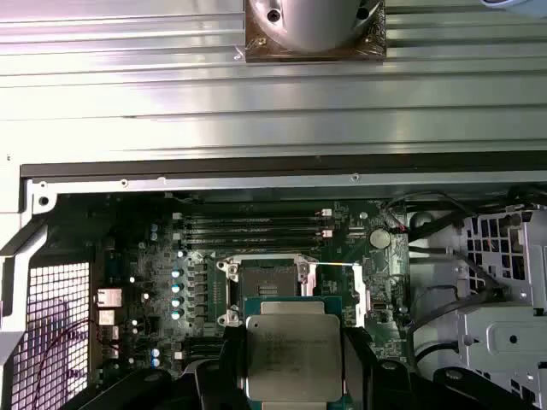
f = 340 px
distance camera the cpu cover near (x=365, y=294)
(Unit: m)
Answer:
Roughly 0.288 meters.
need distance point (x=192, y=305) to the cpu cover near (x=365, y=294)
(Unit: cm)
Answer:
Roughly 17.1 centimeters.
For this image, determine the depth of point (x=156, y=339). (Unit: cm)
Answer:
Roughly 33.8 centimeters.
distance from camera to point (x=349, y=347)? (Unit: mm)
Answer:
Roughly 140 millimeters.
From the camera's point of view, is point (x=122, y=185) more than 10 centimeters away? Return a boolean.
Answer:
True
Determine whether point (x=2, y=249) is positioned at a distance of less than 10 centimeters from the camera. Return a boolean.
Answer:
False
